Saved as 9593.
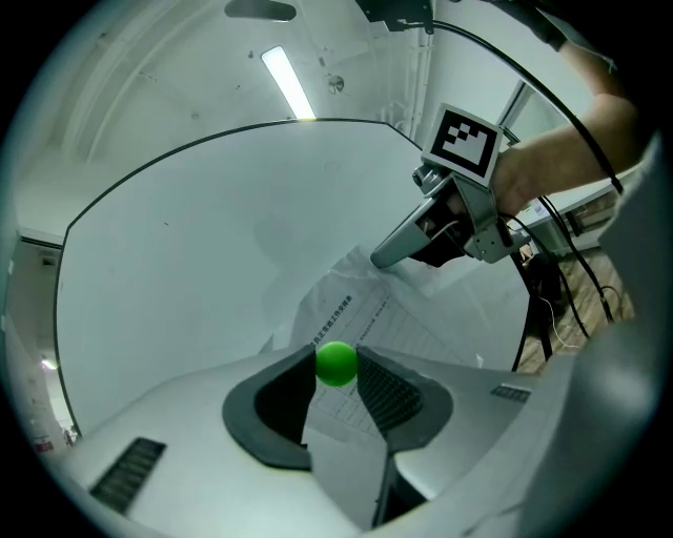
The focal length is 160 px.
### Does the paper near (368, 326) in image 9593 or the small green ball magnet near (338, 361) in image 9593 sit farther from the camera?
the paper

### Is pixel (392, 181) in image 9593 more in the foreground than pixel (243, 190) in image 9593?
no

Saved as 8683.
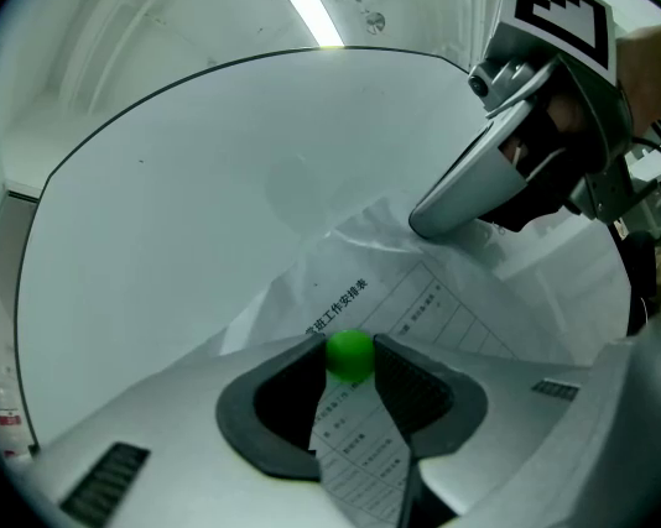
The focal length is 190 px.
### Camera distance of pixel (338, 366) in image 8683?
approximately 105mm

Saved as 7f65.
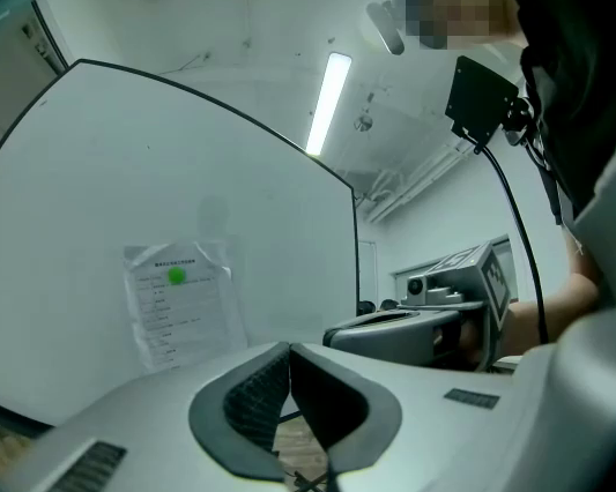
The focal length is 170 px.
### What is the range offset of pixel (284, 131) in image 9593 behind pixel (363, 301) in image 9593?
approximately 120mm

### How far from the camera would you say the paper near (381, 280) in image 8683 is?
approximately 116mm

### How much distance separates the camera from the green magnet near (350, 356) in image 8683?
approximately 104mm

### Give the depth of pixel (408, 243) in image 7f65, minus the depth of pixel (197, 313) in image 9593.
2806mm

